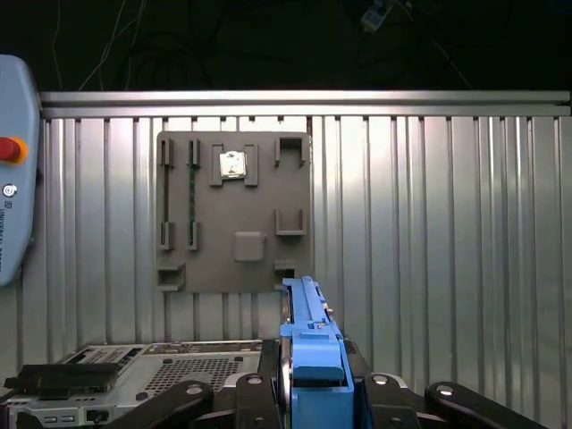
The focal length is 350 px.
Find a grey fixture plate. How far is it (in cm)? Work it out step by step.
Location: (235, 209)
Endpoints: (234, 131), (234, 292)
Apparent size = 292 - 131 = 161 px
Real size ≈ 21.9 cm
Depth = focal length · real size / apparent size = 350 · 21.9 / 161 = 47.6 cm
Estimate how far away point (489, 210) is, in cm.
50.2
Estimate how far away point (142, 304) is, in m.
0.483
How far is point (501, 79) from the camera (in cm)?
136.6
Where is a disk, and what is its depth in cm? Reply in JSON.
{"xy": [308, 332], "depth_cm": 13.8}
